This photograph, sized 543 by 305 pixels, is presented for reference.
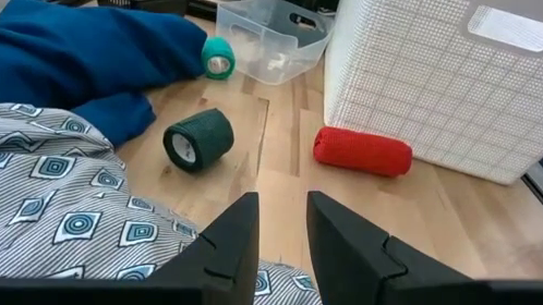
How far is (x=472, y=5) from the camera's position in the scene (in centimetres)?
32.9

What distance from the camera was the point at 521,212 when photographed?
424 mm

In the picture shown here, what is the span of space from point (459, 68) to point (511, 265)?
197 millimetres

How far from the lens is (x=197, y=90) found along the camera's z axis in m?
0.459

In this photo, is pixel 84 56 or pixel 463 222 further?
pixel 463 222

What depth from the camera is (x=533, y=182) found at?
0.495 m

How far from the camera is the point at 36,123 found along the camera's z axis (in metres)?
0.188

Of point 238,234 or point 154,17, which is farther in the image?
point 154,17

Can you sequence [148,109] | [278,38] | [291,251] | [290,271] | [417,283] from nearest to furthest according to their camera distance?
1. [417,283]
2. [290,271]
3. [291,251]
4. [148,109]
5. [278,38]

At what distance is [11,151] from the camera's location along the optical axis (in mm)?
174

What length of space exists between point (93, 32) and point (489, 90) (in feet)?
1.358

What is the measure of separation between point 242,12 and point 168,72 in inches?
8.80

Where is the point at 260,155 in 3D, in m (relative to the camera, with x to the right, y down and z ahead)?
(-0.013, 0.003, 0.382)

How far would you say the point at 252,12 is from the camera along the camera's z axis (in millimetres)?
617

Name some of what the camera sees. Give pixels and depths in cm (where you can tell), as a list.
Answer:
- clear plastic container (272, 28)
- pale patterned garment (22, 217): 15.3 cm
- white tub (446, 86): 38.3 cm
- pink-red cylinder (361, 150): 38.3 cm

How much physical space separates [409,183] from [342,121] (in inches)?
4.06

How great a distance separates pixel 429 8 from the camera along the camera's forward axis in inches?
13.18

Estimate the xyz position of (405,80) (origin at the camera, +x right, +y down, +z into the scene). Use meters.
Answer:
(0.142, -0.078, 0.383)
